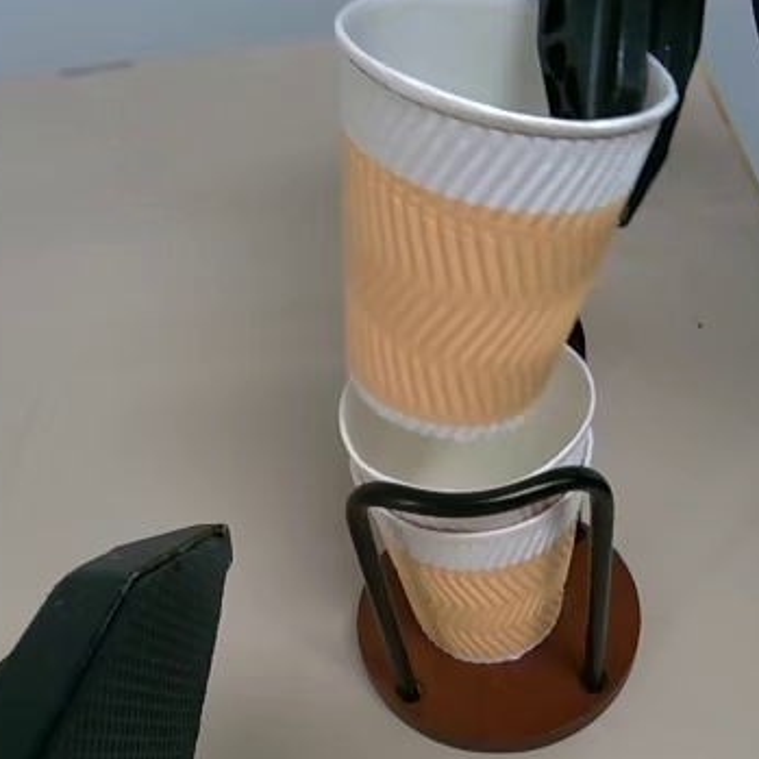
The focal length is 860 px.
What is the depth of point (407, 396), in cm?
22.6
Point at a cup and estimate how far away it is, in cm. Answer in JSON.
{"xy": [479, 201], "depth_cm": 17.5}
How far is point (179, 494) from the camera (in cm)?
37.7
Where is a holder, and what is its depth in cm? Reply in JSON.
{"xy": [494, 707], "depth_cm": 29.0}
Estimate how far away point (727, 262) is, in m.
0.43
